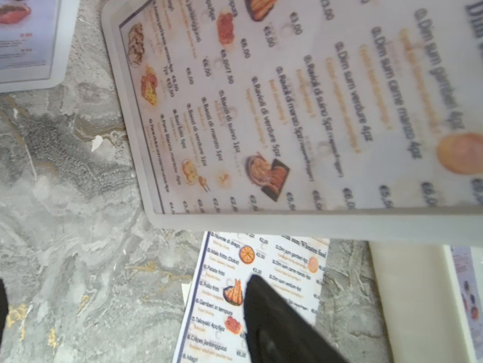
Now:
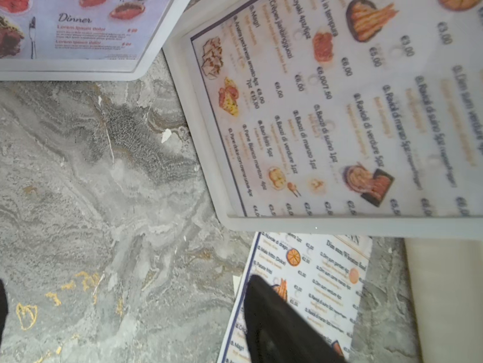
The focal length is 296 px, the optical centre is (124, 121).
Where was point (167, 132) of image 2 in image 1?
[98, 139]
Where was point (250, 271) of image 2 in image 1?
[201, 276]
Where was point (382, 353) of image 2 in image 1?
[348, 338]
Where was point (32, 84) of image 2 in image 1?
out of view
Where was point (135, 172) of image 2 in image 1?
[63, 187]
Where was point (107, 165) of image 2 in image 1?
[29, 184]
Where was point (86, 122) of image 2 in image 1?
[0, 139]
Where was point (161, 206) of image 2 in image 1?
[95, 221]
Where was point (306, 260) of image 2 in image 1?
[261, 255]
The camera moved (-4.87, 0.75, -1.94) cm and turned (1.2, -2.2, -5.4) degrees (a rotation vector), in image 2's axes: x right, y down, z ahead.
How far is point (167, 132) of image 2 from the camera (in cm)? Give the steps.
Match in image 1: (98, 139)
Lens distortion: small
Without the rotation = (98, 139) rotated by (-1.2, 2.2, 5.4) degrees = (108, 143)
Shift in x = 108 - 167 = -59 px
Pixels from centre = 108 - 124 = -16 px
Depth = (focal length * move right - pixels from centre * move ahead) / shift = (296 * (-4.87) - (-16) * (-1.94)) / (-59) = (-1441.52 - 31.04) / (-59) = -1472.56 / (-59) = 25.0 cm
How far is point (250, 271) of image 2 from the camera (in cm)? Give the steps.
Match in image 1: (201, 276)
Lens distortion: small, but non-square pixels can throw off triangulation
Depth by eye ≈ 25.3 cm
